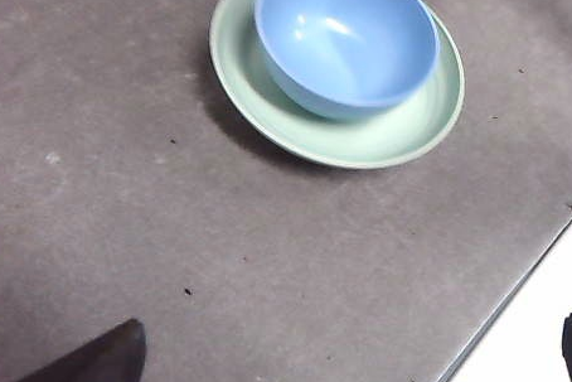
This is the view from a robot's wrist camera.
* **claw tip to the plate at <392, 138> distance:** 14.1 inches
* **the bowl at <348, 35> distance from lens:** 20.0 inches
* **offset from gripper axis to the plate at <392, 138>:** Right: 1.1 inches / down: 2.0 inches
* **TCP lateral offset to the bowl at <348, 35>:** Left: 0.3 inches
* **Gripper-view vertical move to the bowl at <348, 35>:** Up
